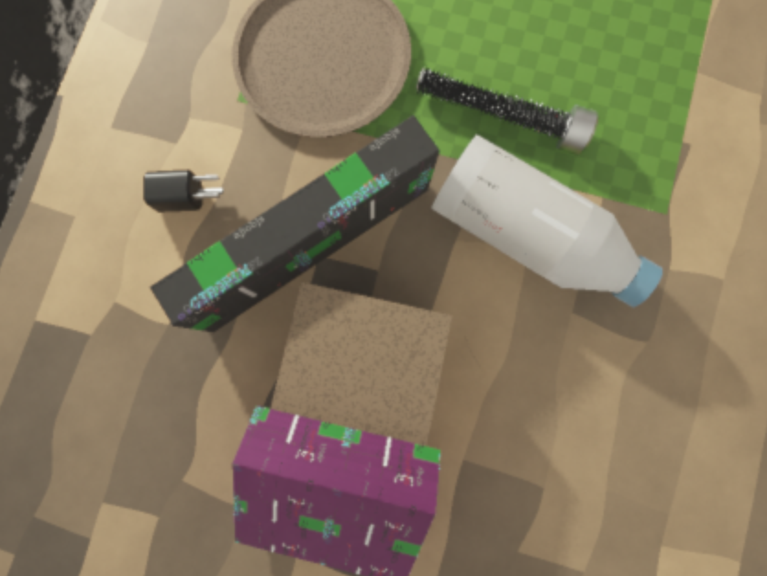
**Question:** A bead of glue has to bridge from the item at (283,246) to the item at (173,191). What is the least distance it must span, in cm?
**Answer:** ~4.7 cm

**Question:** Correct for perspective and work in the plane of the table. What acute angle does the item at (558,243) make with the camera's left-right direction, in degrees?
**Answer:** ~33 degrees

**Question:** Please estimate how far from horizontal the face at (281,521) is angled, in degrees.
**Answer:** ~47 degrees

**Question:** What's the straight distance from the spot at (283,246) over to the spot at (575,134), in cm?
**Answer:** ~20.9 cm

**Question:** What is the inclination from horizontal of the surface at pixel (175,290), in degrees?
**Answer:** ~0 degrees

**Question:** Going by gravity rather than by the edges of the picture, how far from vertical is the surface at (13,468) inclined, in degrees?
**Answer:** ~90 degrees

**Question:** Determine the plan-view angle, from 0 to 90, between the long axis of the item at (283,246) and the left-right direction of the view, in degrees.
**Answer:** ~34 degrees

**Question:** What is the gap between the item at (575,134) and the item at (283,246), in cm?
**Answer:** ~4.5 cm

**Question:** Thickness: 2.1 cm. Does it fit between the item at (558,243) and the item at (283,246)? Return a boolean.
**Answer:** false

